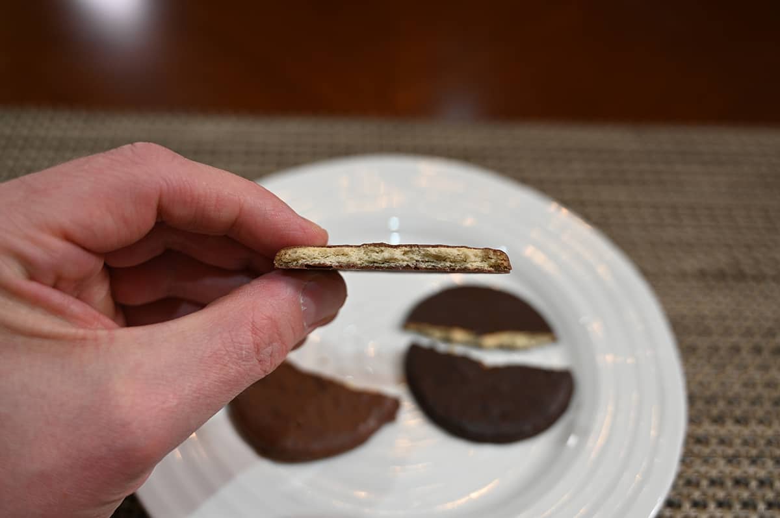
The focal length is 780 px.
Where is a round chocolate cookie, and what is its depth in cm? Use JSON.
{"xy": [486, 394], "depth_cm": 29.4}
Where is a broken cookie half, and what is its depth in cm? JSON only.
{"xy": [393, 257], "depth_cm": 21.6}
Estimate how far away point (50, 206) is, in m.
0.22
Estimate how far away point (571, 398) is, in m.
0.30
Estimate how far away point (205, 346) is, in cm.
20.8
